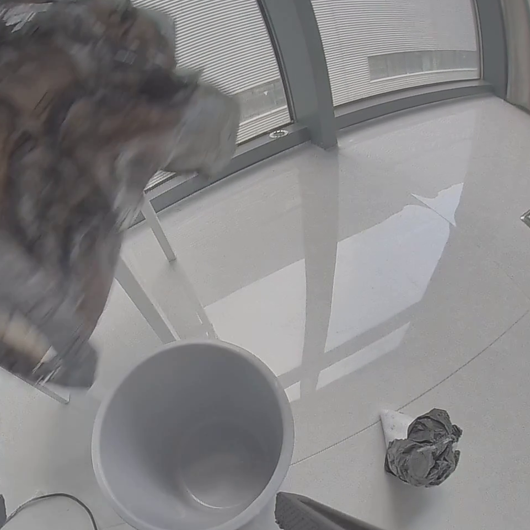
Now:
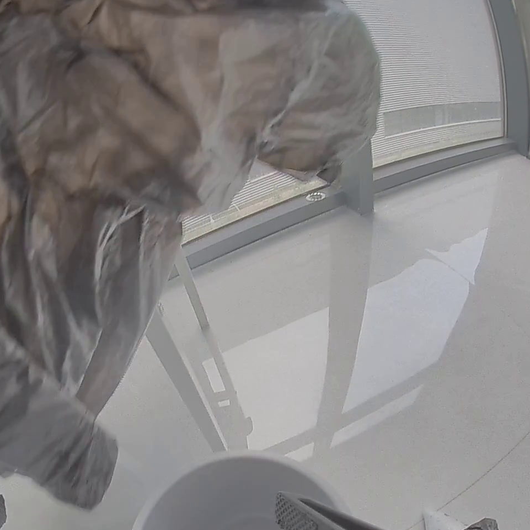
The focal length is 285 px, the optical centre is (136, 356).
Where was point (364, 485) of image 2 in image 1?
[321, 389]
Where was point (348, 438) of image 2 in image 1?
[305, 348]
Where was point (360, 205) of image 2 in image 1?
[323, 141]
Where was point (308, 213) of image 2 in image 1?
[271, 150]
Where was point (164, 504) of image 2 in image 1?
[124, 394]
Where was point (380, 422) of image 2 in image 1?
[336, 333]
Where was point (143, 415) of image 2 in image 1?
[119, 345]
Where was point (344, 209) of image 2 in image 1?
[308, 144]
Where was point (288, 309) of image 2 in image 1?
[250, 239]
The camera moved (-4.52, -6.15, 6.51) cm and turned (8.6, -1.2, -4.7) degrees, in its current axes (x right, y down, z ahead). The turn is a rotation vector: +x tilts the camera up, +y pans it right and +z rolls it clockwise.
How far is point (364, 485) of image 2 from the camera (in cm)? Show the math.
In image 1: (321, 389)
Lens distortion: too large to triangulate
Depth by eye ≈ 37.6 cm
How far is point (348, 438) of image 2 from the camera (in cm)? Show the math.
In image 1: (305, 348)
Lens distortion: too large to triangulate
Depth by eye ≈ 43.6 cm
